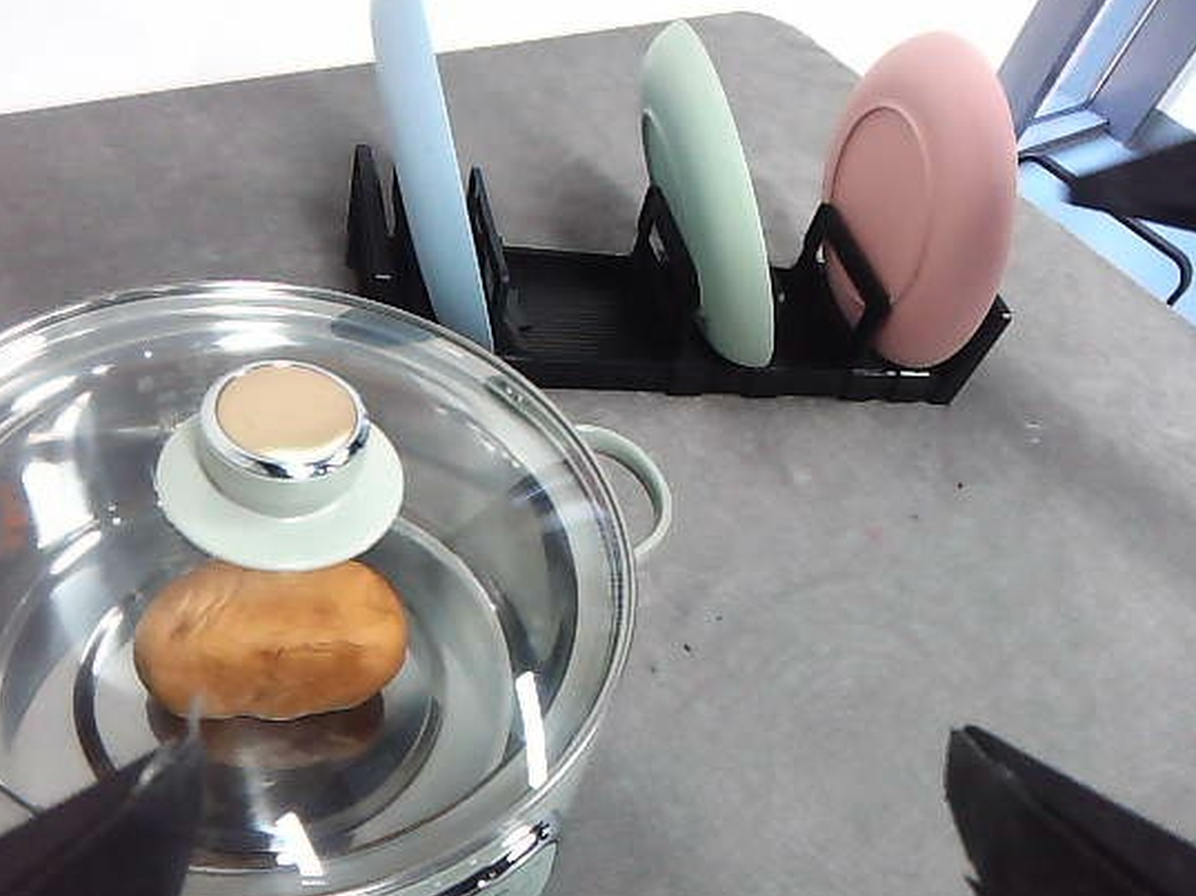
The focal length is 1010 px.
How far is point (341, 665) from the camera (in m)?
0.361
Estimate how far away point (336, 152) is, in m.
0.715
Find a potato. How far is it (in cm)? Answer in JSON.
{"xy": [274, 645], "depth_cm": 35.1}
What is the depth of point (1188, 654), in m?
0.607
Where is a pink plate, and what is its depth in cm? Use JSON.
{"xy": [921, 174], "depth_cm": 57.7}
